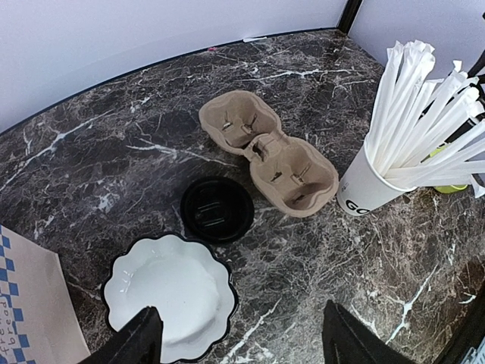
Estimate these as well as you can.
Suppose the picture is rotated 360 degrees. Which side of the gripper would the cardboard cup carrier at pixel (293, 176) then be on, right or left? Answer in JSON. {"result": "right"}
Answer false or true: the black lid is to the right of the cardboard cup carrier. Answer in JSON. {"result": "false"}
